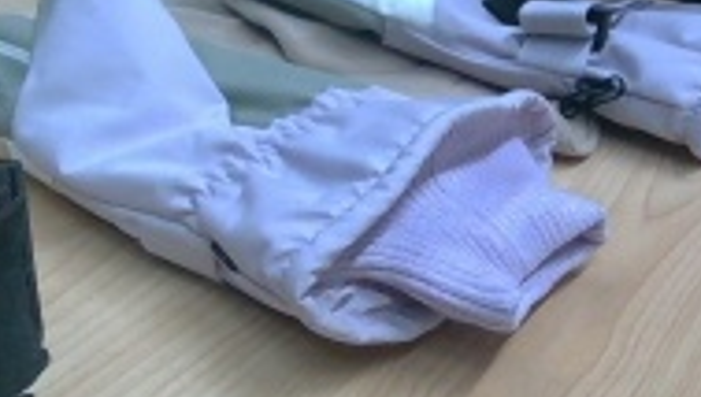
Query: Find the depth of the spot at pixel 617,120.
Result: The camera is 299 millimetres from the spot at pixel 617,120.
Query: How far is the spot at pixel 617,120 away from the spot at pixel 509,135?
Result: It's about 106 millimetres.
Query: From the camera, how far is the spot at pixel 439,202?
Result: Looks like 191 millimetres.
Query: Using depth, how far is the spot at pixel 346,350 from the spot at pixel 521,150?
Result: Around 69 millimetres, point to point.
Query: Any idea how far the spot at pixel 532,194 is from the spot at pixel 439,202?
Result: roughly 30 millimetres
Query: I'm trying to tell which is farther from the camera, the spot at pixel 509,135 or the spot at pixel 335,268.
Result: The spot at pixel 509,135 lies farther out.
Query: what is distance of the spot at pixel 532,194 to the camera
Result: It's about 206 millimetres away.
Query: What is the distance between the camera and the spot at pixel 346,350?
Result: The spot at pixel 346,350 sits about 198 millimetres away.
